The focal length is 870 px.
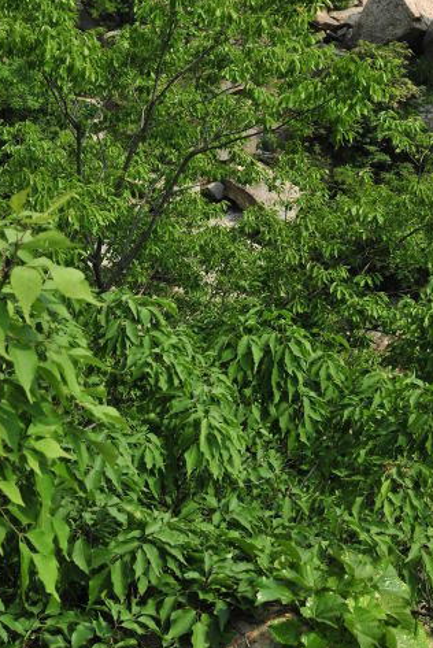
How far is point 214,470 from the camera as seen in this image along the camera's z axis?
353 cm

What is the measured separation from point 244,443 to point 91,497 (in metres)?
0.90

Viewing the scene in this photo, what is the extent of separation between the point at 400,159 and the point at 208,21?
9532 millimetres

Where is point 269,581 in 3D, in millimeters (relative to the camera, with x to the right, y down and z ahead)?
(168, 859, 3057)

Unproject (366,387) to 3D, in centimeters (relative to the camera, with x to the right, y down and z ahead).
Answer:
(70, 29, 427)

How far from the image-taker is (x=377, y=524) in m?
3.68

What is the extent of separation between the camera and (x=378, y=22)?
1782 cm

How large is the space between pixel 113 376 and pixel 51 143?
5.29 m

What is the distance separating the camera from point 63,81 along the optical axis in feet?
25.6

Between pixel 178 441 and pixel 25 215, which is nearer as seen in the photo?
pixel 25 215

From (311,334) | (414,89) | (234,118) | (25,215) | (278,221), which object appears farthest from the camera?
(414,89)

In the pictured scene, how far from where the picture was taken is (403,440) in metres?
4.00

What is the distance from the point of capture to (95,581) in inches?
119

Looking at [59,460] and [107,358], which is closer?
[59,460]

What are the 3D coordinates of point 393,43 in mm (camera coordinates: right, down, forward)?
(3269, -5202, 16023)

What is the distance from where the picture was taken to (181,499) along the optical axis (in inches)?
153

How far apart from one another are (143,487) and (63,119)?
720cm

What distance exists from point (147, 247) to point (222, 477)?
4895mm

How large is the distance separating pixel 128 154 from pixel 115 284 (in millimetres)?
1589

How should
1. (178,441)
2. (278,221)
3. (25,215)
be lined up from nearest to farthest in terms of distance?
1. (25,215)
2. (178,441)
3. (278,221)

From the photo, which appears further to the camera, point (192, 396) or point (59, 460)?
point (192, 396)

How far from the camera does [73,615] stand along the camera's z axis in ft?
10.1

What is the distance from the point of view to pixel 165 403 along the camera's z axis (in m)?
3.94
